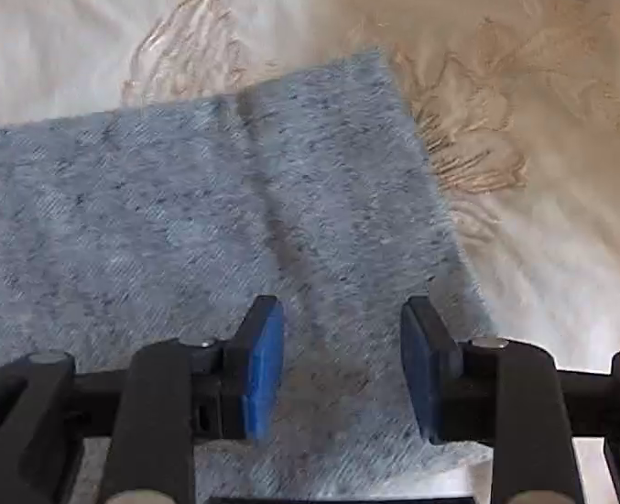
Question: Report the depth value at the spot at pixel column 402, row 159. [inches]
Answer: 8 in.

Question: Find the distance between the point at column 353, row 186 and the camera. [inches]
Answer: 8 in.

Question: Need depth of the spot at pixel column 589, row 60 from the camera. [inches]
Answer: 8 in.

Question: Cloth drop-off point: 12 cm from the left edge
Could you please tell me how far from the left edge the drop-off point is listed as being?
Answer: 12 cm

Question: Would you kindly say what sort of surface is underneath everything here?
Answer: It is a cream or beige fabric with a stitched floral design.

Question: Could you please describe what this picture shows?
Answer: A grey, speckled piece of cloth lies on a cream fabric with a floral pattern, with the two black and blue fingers of a gripper in the foreground.

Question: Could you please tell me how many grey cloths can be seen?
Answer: One grey cloth.

